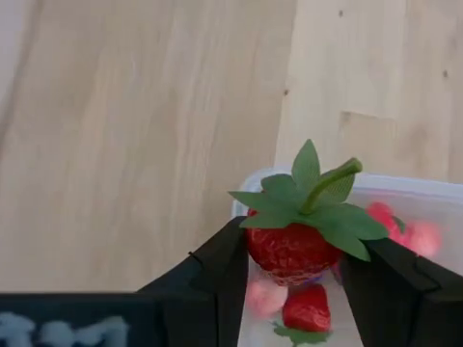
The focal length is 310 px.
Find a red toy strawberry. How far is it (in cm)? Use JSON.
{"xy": [304, 226], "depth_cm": 8.6}
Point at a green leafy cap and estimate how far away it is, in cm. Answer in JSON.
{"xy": [304, 196], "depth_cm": 8.8}
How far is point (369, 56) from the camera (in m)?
0.256
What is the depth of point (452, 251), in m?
0.241
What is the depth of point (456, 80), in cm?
26.3
